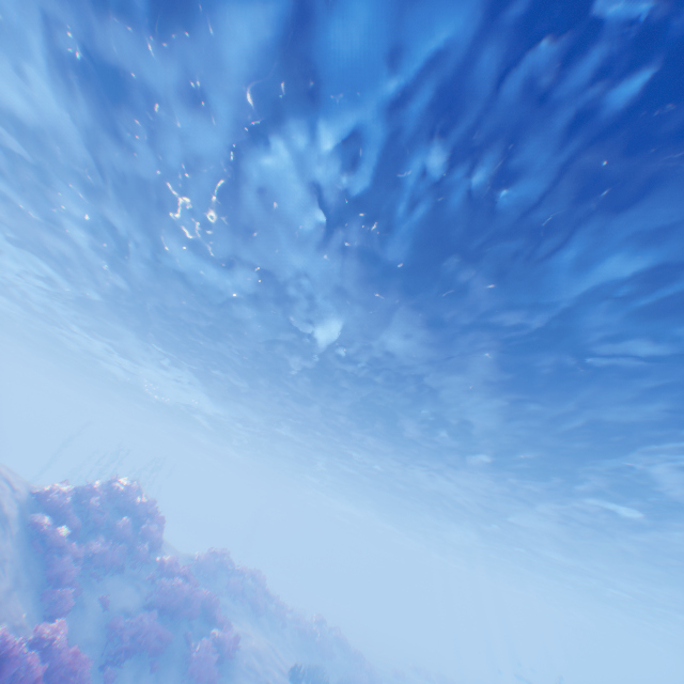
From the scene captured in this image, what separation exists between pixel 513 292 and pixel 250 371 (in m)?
16.6

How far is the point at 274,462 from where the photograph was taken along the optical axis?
44.2 m

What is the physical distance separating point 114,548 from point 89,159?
1406 cm

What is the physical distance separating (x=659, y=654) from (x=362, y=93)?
314 feet

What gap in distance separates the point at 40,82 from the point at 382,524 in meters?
58.4

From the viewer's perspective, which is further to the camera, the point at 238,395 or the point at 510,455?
the point at 238,395

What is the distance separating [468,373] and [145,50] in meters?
14.0

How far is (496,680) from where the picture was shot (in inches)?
2083

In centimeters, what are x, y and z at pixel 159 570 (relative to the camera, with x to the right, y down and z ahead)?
(-727, 911, 1365)

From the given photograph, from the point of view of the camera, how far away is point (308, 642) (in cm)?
2206

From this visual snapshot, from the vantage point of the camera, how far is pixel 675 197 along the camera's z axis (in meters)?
6.75

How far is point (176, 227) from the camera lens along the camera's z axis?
13.0m

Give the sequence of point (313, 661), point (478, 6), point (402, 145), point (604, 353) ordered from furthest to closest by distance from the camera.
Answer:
point (313, 661) → point (604, 353) → point (402, 145) → point (478, 6)

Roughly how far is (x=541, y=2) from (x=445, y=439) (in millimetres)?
18340

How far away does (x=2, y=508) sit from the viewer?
9.48 metres

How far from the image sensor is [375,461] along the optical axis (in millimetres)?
27984

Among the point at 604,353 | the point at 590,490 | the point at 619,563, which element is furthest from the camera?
the point at 619,563

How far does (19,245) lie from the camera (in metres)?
19.3

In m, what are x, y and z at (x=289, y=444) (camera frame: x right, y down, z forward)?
(-5.22, 10.06, 33.72)

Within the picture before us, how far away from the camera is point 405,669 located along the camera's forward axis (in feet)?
98.1

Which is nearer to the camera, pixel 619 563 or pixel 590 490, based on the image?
pixel 590 490

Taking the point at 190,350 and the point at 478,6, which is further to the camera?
the point at 190,350

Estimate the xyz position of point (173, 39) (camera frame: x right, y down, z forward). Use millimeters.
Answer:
(-3799, -6838, 7719)
